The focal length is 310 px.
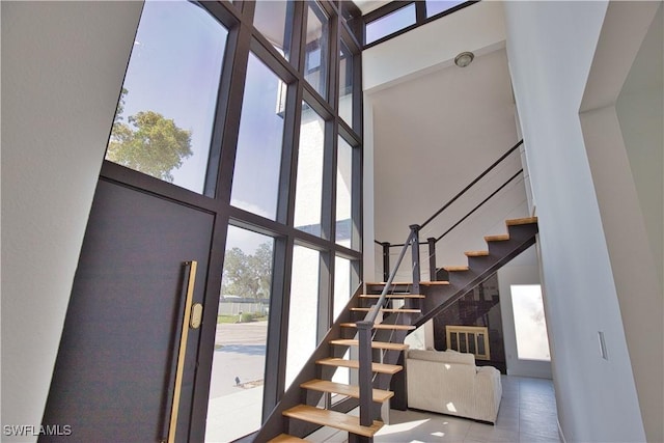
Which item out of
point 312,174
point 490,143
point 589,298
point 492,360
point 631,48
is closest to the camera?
point 631,48

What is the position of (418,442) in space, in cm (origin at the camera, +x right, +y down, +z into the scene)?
(95, 241, 342)

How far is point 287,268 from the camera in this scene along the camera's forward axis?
291 cm

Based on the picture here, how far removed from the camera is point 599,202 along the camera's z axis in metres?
1.21

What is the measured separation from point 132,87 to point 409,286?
3.53 m

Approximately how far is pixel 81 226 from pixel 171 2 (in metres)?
2.17

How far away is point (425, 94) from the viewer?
5496mm

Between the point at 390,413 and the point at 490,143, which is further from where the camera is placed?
the point at 490,143

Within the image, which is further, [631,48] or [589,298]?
[589,298]

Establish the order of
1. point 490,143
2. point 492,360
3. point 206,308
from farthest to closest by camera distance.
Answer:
1. point 492,360
2. point 490,143
3. point 206,308

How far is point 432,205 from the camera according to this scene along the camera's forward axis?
6273mm

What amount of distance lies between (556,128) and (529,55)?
3.45 feet

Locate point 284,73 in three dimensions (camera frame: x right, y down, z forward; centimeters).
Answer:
(-51, -160, 338)

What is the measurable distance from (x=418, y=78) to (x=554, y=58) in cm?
385

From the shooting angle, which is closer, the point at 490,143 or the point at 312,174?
the point at 312,174

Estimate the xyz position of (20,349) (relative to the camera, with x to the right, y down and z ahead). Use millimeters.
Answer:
(-782, 320, 785)

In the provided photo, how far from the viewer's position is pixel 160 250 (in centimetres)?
196

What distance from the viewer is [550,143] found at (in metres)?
2.11

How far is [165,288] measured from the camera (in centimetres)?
194

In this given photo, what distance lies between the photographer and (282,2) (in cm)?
367

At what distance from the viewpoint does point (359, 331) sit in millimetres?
2488

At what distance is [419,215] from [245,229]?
14.7 feet

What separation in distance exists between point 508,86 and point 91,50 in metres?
5.76
